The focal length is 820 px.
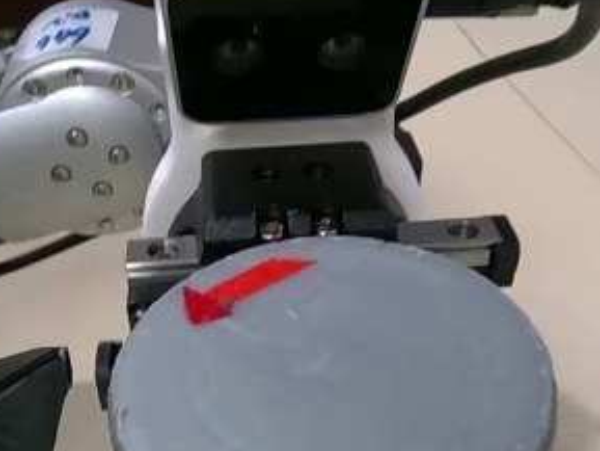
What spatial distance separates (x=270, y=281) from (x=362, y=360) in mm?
16

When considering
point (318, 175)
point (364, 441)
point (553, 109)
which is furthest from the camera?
point (553, 109)

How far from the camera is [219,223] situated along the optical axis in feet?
0.50

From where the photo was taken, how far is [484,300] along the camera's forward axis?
0.299 feet

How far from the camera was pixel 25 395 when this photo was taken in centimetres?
8.3

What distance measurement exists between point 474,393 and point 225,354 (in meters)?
0.03

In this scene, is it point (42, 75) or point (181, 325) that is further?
point (42, 75)

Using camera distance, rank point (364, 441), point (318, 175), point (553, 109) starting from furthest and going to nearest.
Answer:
1. point (553, 109)
2. point (318, 175)
3. point (364, 441)

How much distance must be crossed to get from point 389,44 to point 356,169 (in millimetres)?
28

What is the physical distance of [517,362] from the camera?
8.5cm

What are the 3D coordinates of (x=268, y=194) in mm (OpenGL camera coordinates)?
(-6, 6, -159)

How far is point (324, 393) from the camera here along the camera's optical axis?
78 mm

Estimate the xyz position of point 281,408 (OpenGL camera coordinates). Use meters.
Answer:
(-0.002, -0.017, -0.077)

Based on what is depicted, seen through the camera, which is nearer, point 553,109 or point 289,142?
point 289,142

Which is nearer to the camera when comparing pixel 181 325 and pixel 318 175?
pixel 181 325

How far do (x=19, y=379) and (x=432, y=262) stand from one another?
0.05 metres

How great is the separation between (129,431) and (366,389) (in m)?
0.02

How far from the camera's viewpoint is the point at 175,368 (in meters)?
0.08

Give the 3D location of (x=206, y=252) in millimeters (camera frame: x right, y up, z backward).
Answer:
(-17, -5, -150)

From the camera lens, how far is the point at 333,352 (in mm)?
82

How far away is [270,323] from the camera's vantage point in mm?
86

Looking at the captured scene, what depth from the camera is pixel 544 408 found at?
82 millimetres
